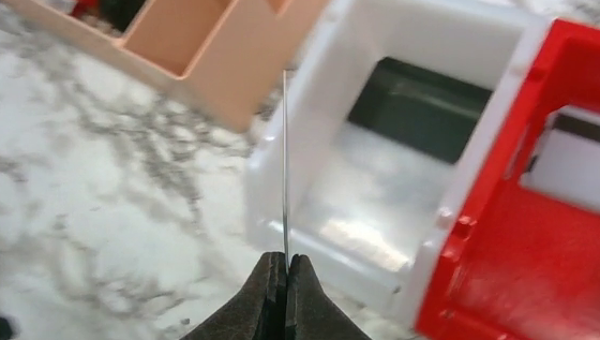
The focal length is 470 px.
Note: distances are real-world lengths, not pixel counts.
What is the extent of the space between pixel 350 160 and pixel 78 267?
24.4cm

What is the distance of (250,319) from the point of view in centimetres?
8.9

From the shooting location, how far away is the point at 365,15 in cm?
30.4

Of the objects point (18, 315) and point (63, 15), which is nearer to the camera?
point (63, 15)

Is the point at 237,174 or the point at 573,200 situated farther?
the point at 237,174

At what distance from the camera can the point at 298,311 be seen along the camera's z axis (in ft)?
0.303

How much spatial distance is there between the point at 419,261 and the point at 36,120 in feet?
1.297

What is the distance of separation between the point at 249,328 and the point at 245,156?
0.288 meters

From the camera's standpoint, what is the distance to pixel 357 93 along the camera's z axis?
345mm

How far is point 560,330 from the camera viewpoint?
0.846 feet

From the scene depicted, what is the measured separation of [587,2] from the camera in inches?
12.63

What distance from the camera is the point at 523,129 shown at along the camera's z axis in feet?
0.749

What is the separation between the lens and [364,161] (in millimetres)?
331

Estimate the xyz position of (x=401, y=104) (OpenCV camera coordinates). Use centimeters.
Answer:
(7.2, -4.6, 33.3)

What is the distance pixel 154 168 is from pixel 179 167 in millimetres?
24

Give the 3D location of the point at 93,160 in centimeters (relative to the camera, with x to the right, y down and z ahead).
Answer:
(-18.3, -0.8, 41.5)

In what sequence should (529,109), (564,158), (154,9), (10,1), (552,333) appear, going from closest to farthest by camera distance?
1. (529,109)
2. (552,333)
3. (564,158)
4. (154,9)
5. (10,1)

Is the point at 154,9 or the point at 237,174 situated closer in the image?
the point at 154,9

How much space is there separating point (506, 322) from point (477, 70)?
6.18 inches

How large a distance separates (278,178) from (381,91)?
10.9cm

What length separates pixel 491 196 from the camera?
0.225 meters

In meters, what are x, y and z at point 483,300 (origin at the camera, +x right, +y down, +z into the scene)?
(0.112, 0.079, 0.275)

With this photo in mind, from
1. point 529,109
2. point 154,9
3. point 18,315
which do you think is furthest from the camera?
point 18,315
